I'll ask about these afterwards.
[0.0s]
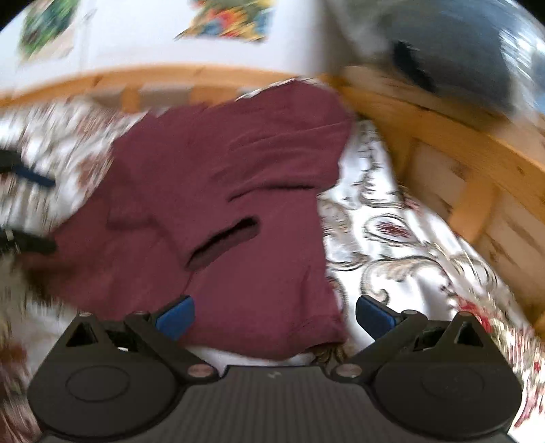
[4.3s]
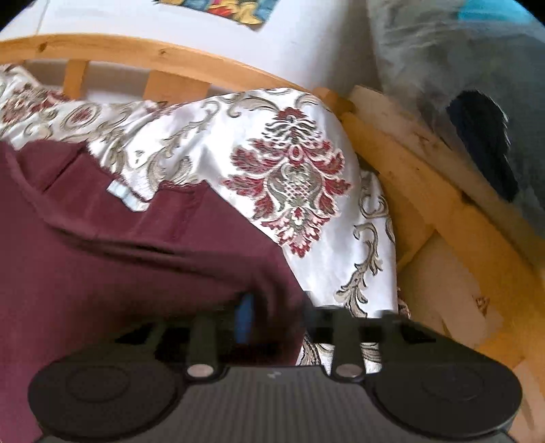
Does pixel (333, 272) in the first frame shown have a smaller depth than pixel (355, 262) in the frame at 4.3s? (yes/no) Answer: Yes.
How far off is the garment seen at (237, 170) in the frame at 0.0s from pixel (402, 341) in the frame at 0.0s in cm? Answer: 32.8 centimeters.
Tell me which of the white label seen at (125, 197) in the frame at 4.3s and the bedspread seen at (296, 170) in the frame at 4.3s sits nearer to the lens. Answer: The white label.
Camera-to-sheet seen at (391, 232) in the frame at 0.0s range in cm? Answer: 23.8 centimeters.
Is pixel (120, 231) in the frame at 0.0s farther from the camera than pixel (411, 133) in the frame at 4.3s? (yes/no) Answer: No.
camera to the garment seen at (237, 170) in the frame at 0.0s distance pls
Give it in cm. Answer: 35.4 centimeters.
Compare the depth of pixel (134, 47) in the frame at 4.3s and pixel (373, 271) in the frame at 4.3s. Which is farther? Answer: Pixel (134, 47) in the frame at 4.3s.
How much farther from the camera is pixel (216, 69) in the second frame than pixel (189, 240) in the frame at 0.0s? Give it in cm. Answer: 11.4 centimeters.
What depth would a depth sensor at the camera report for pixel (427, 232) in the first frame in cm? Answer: 27.1 centimeters.
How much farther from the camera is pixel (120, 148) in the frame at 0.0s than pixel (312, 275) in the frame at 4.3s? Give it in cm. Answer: 12.3 centimeters.
